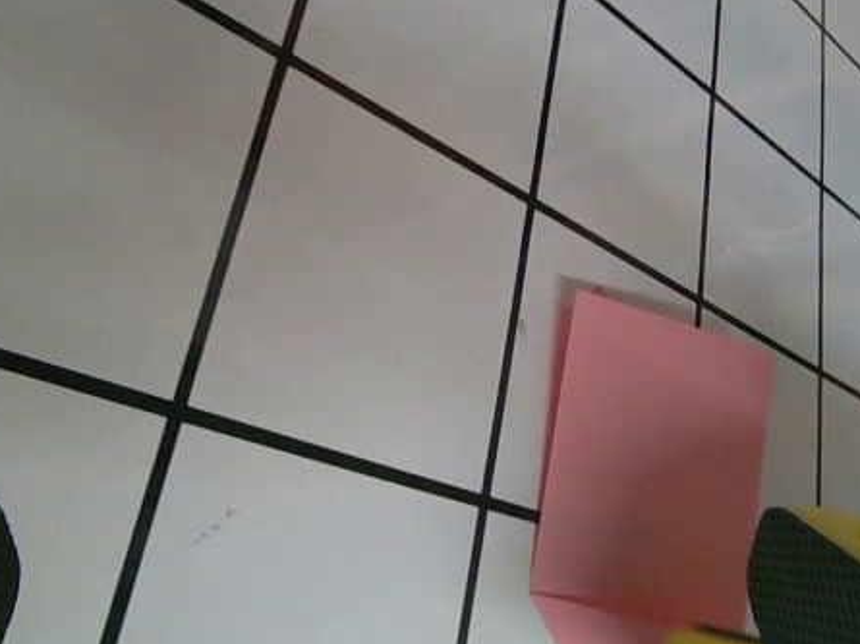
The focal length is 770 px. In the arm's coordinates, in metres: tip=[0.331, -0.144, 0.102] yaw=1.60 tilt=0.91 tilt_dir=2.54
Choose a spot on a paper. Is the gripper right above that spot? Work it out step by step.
Paper: at (656, 461)
Spot straight below the gripper: (121, 497)
Offset right in the picture ≈ 0.187 m
Offset up in the picture ≈ 0.006 m
Picture right, in the arm's axes = (cos(yaw), sin(yaw)) = (cos(1.60), sin(1.60)) = (-0.029, 1.000)
Picture up, in the arm's axes = (-sin(yaw), cos(yaw)) = (-1.000, -0.029)
Move = offset right × picture right + offset up × picture up = 0.187 × (-0.029, 1.000) + 0.006 × (-1.000, -0.029) = (-0.011, 0.187) m
Target = tip + move = (0.331, -0.144) + (-0.011, 0.187) = (0.320, 0.043) m
Distance to move = √((-0.011)² + 0.187²) = 0.187 m
Lined up (within 0.02 m)? 0.187 ≥ 0.02, so no
